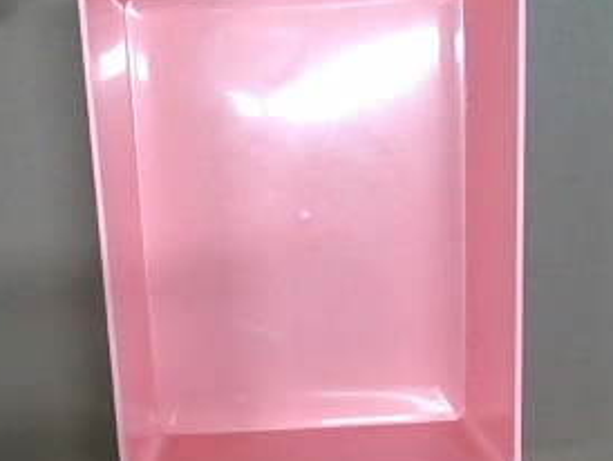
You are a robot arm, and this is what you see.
Give me the range from the camera to the surface at (54,247).
[A] 38.9 centimeters
[B] 134.5 centimeters
[C] 58.8 centimeters
[D] 88.9 centimeters
C

How far back from the lens is the surface at (57,441)?
[A] 128.6 centimeters
[B] 13.2 centimeters
[C] 28.2 centimeters
[D] 60.3 centimeters
D

I'd like the distance from the camera to the surface at (412,359).
[A] 60.9 centimeters
[B] 125.4 centimeters
A

Straight-line distance, the surface at (477,97) to the surface at (54,247)?
[A] 303.7 centimeters
[B] 29.6 centimeters
[C] 139.8 centimeters
[D] 64.3 centimeters
B

Along the viewing direction, how far away is the surface at (477,97)?
[A] 92.6 centimeters
[B] 56.7 centimeters
B

is the surface at (119,151) closer than 30 centimeters to the camera
[A] No
[B] Yes
A

How far is the surface at (354,238) from me, looking through this camera?
[A] 105.0 centimeters
[B] 59.8 centimeters
B

